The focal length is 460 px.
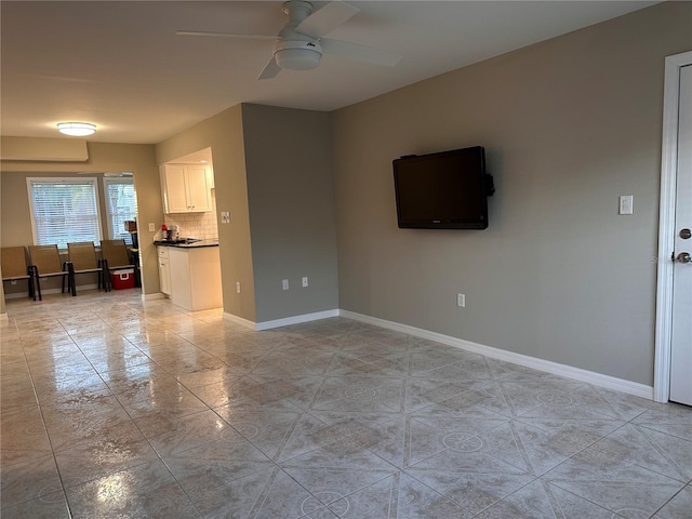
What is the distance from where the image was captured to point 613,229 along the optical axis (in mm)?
2984

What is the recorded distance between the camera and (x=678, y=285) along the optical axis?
273cm

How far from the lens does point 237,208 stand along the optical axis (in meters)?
5.07

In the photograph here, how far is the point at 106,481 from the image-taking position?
7.36ft

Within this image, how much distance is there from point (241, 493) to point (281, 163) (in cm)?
362

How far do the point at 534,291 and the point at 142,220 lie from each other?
5819 millimetres

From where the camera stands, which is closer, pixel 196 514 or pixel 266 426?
pixel 196 514

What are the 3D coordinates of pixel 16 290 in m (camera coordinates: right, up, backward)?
(-5.64, -0.53, -7.93)

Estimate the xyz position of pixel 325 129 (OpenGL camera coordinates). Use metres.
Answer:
(-0.23, 1.50, -5.34)

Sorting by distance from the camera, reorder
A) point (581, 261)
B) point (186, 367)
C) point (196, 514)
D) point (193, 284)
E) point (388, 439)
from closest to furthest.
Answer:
point (196, 514) → point (388, 439) → point (581, 261) → point (186, 367) → point (193, 284)

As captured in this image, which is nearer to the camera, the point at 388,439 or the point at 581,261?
the point at 388,439

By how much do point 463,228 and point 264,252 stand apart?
220 cm

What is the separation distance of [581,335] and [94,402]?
3425mm

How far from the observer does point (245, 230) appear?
16.2 ft

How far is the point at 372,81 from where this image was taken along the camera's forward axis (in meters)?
4.11

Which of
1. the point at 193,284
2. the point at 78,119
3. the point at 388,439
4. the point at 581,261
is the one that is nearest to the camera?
the point at 388,439

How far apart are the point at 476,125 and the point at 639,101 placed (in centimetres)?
120

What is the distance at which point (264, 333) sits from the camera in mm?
4875

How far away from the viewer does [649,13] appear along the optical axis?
2.71 metres

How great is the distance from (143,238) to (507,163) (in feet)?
18.3

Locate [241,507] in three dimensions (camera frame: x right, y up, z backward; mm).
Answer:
(-451, -1073, -2002)

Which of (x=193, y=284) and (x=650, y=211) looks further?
(x=193, y=284)

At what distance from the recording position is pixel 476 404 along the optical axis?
294 cm
